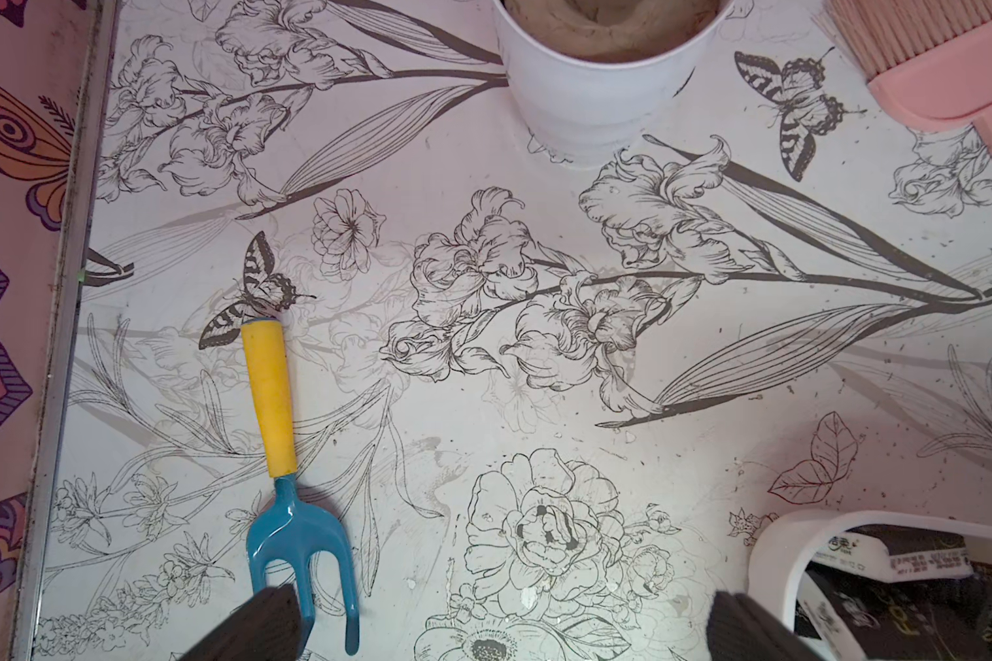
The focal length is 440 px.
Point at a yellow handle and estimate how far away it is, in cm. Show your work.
Position in the image: (262, 331)
Opposite edges: (259, 320), (287, 474)
Apparent size = √((287 − 259)² + (474 − 320)²) = 157 px
Physical size ≈ 10.0 cm
Distance = focal length × physical size / apparent size = 440 × 10.0 / 157 = 28.0 cm
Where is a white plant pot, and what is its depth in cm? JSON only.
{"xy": [585, 102], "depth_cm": 23.1}
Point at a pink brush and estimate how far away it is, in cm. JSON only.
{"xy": [951, 45], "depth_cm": 29.9}
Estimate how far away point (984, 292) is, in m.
0.291
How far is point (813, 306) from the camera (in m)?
0.298
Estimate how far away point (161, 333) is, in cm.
33.0
